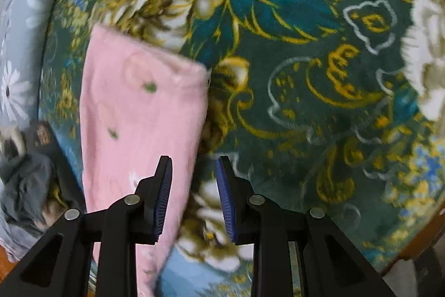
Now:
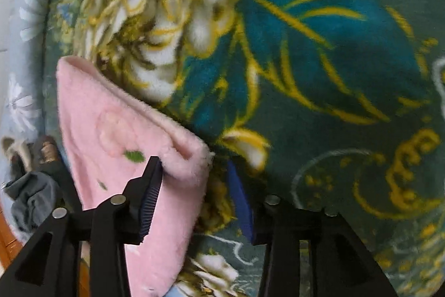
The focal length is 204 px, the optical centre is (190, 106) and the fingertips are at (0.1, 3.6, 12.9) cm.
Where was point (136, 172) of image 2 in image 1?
[151, 101]
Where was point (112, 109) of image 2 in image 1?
[138, 52]
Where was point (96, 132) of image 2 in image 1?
[122, 71]
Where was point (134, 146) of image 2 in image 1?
[151, 78]
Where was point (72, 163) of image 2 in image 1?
[82, 120]
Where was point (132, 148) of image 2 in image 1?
[149, 81]
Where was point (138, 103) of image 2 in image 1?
[157, 48]
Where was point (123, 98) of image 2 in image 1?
[146, 46]
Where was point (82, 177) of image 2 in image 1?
[90, 134]
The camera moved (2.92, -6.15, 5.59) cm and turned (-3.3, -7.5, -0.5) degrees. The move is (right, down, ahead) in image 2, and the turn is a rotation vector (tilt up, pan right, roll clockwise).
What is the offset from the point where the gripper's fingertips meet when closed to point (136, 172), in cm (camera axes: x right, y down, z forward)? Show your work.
Match in image 1: (151, 101)
Lens distortion: small
Corrected for the turn = (151, 101) rotated by (3.3, 7.5, 0.5) degrees = (178, 89)
Parallax in y = 89 - 172 = -83 px
Pixels from centre = 89 - 106 = -17 px
Depth = (focal length * move down - pixels from centre * move ahead) / parallax = (204 * (-6.15) - (-17) * 5.59) / (-83) = (-1254.6 - (-95.03)) / (-83) = -1159.57 / (-83) = 14.0 cm
Right of the camera ~ -4.0 cm
Down from the camera ~ 4.8 cm
Offset = (right, down, depth) - fingertips = (-4.0, 4.8, 14.0) - (0.1, 3.6, 12.9) = (-4.1, 1.2, 1.1) cm
Between the fingers? maybe
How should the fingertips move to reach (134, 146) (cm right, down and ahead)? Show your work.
Match in image 1: (151, 78)
Lens distortion: small
Corrected for the turn = (151, 78) rotated by (3.3, 7.5, 0.5) degrees = (178, 66)
Parallax in y = 66 - 146 = -80 px
Pixels from centre = 66 - 106 = -40 px
Depth = (focal length * move down - pixels from centre * move ahead) / parallax = (204 * (-6.15) - (-40) * 5.59) / (-80) = (-1254.6 - (-223.6)) / (-80) = -1031 / (-80) = 12.9 cm
Right of the camera ~ -3.7 cm
Down from the camera ~ 2.6 cm
Offset = (right, down, depth) - fingertips = (-3.7, 2.6, 12.9) - (0.1, 3.6, 12.9) = (-3.8, -1.0, 0.0) cm
Between the fingers? maybe
